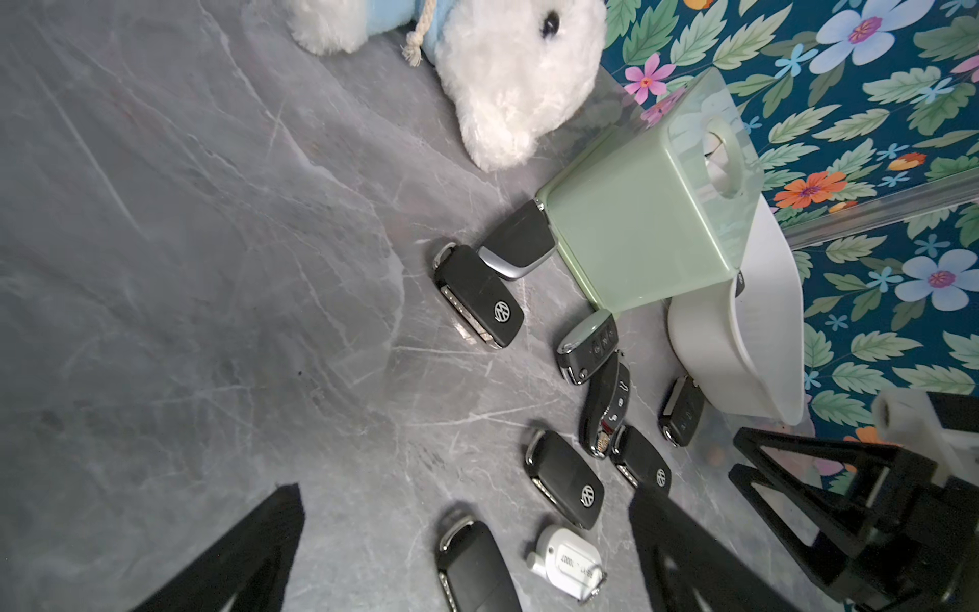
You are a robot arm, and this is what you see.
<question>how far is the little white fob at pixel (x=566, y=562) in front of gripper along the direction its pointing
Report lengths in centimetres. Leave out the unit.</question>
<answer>5.7</answer>
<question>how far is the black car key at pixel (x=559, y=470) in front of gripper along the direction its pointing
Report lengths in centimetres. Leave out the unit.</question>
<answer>8.6</answer>
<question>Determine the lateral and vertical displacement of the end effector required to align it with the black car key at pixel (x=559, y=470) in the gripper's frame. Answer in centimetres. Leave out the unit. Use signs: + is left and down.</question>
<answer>(-5.4, 9.4)</answer>
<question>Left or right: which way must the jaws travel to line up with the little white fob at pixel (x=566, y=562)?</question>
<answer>right</answer>
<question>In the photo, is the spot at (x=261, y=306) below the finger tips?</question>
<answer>no</answer>
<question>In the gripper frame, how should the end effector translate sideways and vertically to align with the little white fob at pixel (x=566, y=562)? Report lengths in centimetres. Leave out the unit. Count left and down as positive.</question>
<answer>(-5.6, 13.4)</answer>
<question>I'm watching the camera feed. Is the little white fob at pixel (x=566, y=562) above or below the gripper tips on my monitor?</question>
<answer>below</answer>
